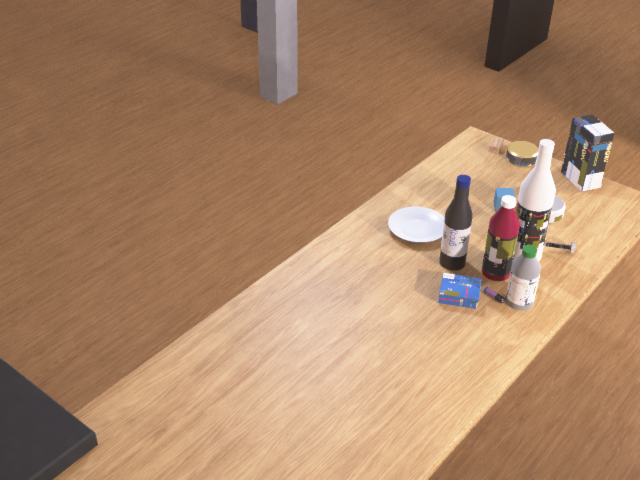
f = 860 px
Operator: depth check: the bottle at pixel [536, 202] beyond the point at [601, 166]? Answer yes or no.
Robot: no
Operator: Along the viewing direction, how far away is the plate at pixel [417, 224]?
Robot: That's 208cm.
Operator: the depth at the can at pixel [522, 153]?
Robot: Maybe 228cm.
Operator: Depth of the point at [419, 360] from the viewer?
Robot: It's about 172cm away.
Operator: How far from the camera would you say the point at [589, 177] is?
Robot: Around 219cm.
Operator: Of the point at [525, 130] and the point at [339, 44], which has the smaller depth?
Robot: That's the point at [525, 130].
